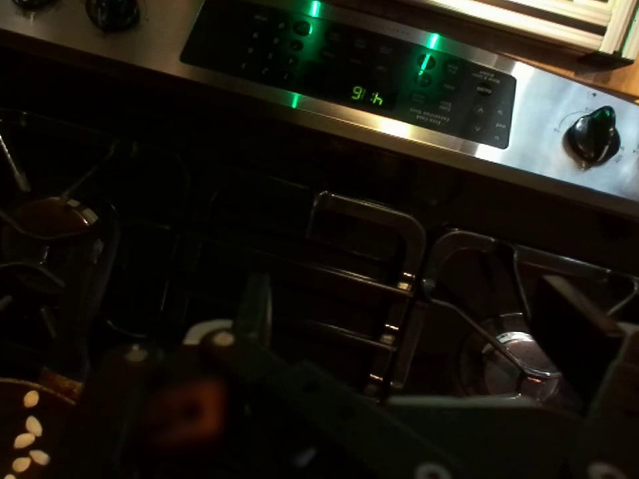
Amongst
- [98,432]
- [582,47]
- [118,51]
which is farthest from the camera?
[582,47]

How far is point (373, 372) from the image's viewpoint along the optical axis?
457 mm

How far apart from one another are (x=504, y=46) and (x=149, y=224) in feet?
1.276

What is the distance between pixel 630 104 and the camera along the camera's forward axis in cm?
49.0

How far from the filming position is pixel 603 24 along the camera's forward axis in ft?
1.567

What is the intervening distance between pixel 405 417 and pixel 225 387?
0.127 ft

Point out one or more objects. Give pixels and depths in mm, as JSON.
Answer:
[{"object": "stove", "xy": [543, 153], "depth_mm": 465}]

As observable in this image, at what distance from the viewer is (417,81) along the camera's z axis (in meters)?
0.454

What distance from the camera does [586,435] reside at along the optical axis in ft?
0.253

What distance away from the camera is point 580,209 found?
44.8 centimetres

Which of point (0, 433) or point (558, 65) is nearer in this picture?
point (0, 433)

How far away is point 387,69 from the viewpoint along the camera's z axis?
450 mm

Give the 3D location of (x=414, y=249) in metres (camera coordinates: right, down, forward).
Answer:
(0.085, 0.009, 0.441)

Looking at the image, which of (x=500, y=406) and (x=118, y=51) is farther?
(x=118, y=51)

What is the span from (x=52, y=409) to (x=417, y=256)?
14.17 inches

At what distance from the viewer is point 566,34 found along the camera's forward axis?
0.479m

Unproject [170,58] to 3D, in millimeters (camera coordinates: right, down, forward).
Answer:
(-132, -160, 429)

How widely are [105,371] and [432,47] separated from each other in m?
0.439
